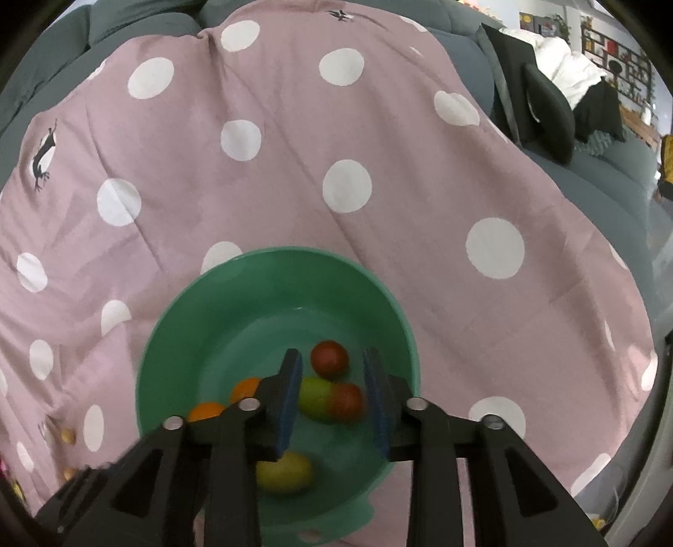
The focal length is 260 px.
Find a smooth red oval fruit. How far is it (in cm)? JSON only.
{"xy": [328, 356], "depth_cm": 19.9}
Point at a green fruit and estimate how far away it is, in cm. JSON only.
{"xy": [316, 390], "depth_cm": 17.7}
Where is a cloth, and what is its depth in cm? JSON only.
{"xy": [293, 124], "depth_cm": 30.1}
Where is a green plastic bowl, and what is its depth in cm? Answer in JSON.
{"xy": [232, 325], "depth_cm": 23.7}
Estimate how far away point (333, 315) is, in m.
0.23
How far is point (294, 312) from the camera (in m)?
0.24
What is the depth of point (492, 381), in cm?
20.2
